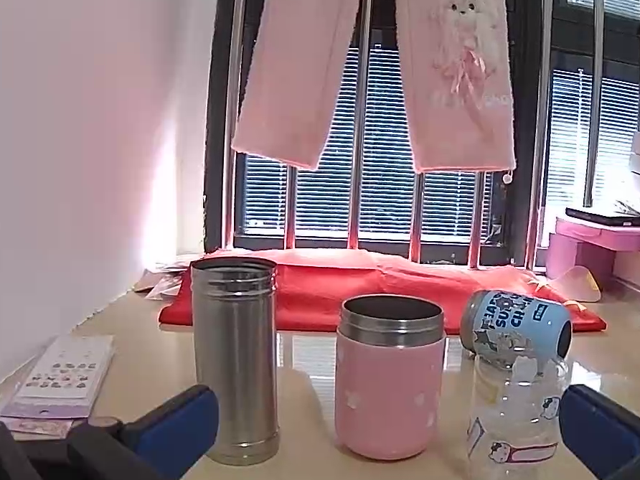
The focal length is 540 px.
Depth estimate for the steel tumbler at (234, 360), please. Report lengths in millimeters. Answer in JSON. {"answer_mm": 357}
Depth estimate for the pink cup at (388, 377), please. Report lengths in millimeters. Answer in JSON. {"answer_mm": 368}
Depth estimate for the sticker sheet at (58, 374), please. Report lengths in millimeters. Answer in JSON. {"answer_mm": 467}
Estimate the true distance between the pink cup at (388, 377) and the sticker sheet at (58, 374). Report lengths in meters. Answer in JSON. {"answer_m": 0.360}
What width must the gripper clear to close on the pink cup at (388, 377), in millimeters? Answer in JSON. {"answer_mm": 78}
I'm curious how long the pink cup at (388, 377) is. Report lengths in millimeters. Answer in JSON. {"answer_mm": 132}
